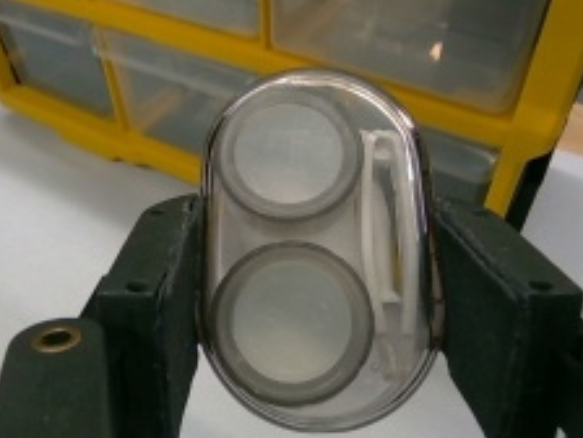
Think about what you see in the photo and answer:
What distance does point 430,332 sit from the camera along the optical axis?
0.092 meters

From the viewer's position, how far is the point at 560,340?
7.3 centimetres

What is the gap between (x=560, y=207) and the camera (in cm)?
36.4

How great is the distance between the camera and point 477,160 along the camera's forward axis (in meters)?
0.242

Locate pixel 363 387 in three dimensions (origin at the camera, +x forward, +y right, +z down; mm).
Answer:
(89, 11, 26)

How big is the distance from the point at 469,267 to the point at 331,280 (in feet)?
0.069

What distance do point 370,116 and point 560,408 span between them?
5.3 centimetres

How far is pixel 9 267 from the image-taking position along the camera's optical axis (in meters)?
0.333

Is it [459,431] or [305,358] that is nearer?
[305,358]

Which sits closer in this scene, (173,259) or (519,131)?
(173,259)

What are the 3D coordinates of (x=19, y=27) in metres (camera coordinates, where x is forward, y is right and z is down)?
(0.356, -0.177, -0.124)

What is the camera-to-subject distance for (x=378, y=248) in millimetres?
93

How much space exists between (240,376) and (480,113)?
0.177 metres

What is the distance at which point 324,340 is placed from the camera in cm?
9.0

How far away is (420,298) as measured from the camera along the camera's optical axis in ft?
0.303

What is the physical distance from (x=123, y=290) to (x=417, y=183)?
51 mm

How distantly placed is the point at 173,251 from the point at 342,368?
0.105ft

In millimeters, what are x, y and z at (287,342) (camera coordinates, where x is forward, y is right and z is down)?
(90, -1, 20)

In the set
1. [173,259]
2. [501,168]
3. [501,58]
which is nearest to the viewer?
[173,259]

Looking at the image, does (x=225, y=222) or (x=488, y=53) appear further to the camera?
(x=488, y=53)

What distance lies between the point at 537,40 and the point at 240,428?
0.205m

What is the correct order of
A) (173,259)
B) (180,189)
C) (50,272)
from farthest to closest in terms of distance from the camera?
(180,189)
(50,272)
(173,259)

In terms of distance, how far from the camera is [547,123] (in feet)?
0.704
